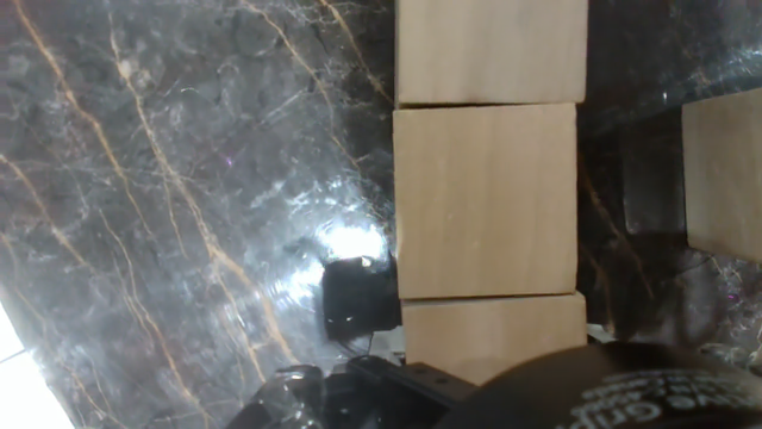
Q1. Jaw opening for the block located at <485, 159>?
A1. 5.7 cm

